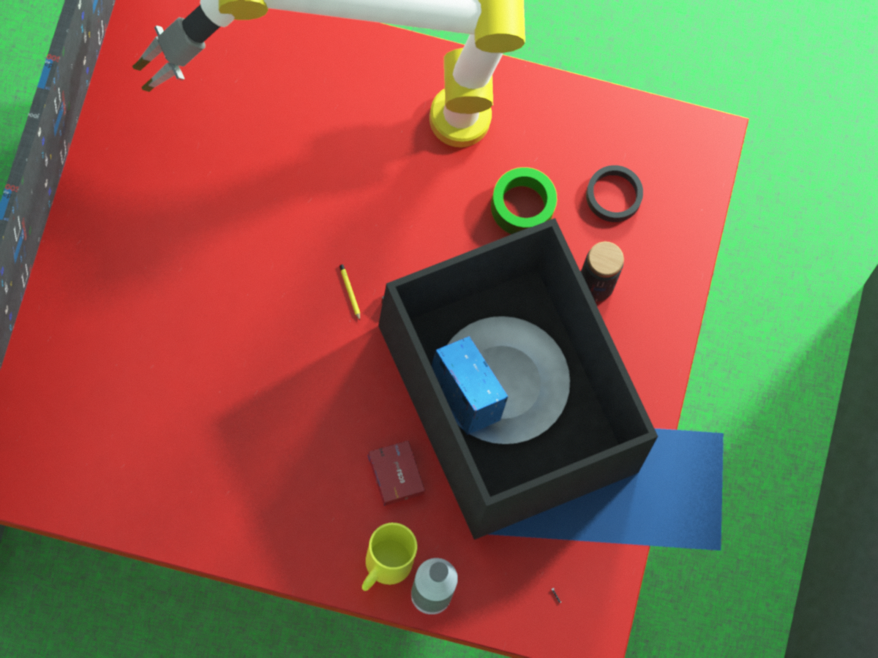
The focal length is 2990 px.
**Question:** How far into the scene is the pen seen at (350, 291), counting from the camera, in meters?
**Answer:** 5.01 m

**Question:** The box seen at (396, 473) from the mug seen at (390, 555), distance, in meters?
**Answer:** 0.13 m

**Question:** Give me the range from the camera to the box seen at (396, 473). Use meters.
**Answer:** 4.90 m

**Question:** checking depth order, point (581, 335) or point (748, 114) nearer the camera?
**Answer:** point (581, 335)

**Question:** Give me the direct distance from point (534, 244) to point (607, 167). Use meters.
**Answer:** 0.27 m

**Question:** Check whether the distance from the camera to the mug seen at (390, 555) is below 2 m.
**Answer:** no

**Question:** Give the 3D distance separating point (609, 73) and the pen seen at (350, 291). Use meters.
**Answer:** 1.10 m

